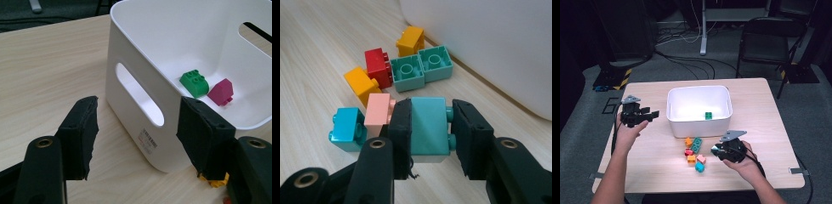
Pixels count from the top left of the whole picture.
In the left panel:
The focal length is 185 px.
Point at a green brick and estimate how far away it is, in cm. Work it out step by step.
Location: (195, 83)
Opposite edges: (185, 72), (205, 94)
Size in the image = sqrt((205 - 185)^2 + (94 - 72)^2) = 30 px
Real size: about 5.3 cm
Depth = focal length * real size / size in the image = 185 * 5.3 / 30 = 32.7 cm
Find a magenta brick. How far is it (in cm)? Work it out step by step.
Location: (222, 91)
Opposite edges: (214, 101), (231, 84)
Size in the image = sqrt((231 - 214)^2 + (101 - 84)^2) = 24 px
Real size: about 4.3 cm
Depth = focal length * real size / size in the image = 185 * 4.3 / 24 = 33.1 cm
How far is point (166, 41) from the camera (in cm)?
31.1
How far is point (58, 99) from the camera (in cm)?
29.3
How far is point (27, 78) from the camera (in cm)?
30.8
